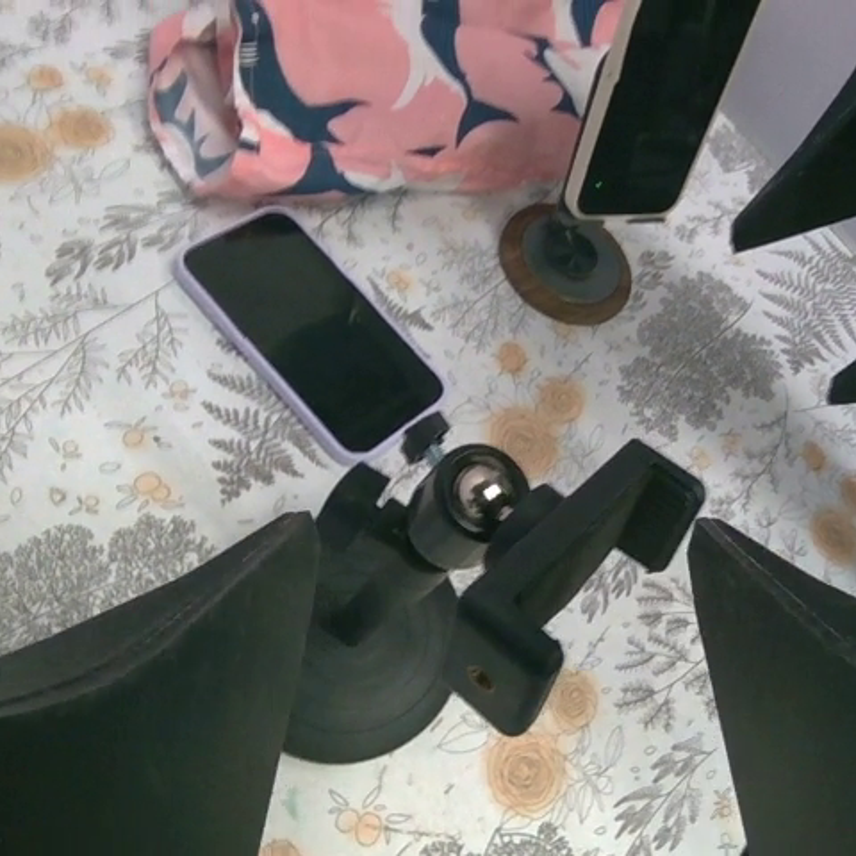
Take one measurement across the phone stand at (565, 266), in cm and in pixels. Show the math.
True size ≈ 9.4 cm
Endpoints: (499, 240), (630, 292)
Size in pixels = √((630 - 499)² + (292 - 240)²) = 141 px
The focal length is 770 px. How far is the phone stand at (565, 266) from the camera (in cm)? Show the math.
Distance from the camera = focal length × true size / size in pixels = 770 × 9.4 / 141 = 51.3 cm
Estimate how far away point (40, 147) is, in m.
0.41
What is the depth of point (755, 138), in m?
0.66
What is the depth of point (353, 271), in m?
0.45
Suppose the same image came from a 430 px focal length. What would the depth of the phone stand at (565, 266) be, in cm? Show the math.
Distance from the camera = focal length × true size / size in pixels = 430 × 9.4 / 141 = 28.7 cm
